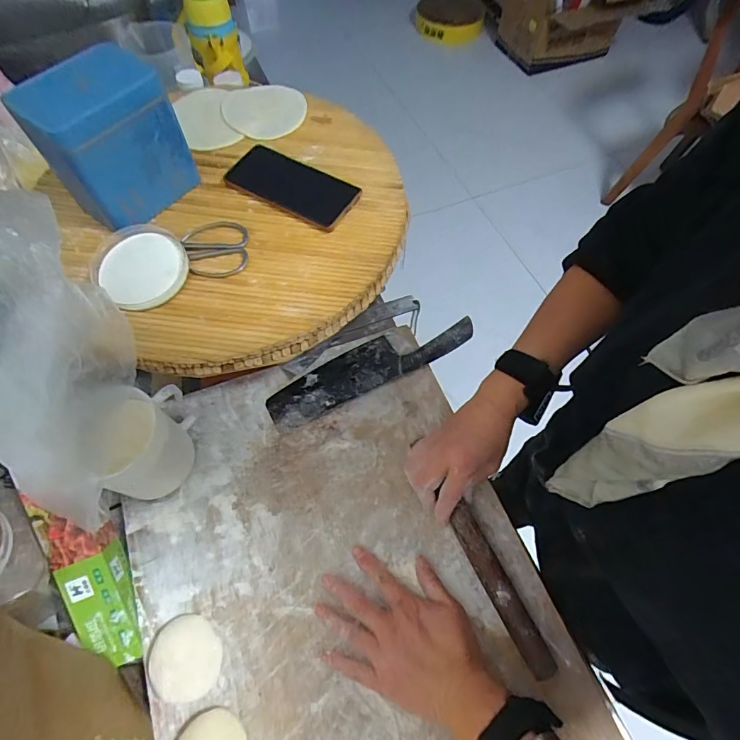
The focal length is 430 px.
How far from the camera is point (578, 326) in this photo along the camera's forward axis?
439 millimetres

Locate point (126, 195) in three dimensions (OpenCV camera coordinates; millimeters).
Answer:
(-266, -191, 467)

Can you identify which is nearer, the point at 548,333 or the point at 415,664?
the point at 415,664

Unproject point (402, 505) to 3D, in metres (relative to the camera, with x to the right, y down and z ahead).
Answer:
(0.037, 0.150, 0.475)

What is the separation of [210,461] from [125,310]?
189 mm

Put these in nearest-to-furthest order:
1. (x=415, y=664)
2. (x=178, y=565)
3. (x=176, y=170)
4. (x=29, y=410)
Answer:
(x=29, y=410)
(x=415, y=664)
(x=178, y=565)
(x=176, y=170)

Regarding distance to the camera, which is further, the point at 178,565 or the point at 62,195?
the point at 62,195

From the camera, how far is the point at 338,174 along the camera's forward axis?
561mm

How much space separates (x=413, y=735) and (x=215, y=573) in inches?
9.37

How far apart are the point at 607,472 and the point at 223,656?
38.2 centimetres

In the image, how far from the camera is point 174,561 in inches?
17.64

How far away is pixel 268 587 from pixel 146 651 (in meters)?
0.123

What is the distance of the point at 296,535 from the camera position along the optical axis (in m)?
0.459

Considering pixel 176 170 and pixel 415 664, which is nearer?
pixel 415 664

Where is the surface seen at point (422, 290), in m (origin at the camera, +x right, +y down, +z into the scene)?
(0.218, -0.329, 1.761)

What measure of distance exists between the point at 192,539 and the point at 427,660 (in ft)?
0.869

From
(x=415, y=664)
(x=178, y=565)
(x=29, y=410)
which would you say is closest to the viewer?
(x=29, y=410)

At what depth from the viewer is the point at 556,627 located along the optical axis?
1.384ft

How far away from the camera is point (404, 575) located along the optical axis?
43.7cm

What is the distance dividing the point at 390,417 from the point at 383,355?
0.274 ft

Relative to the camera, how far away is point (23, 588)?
14.28 inches

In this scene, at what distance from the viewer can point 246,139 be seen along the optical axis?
0.569 m

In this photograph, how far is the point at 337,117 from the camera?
23.78 inches
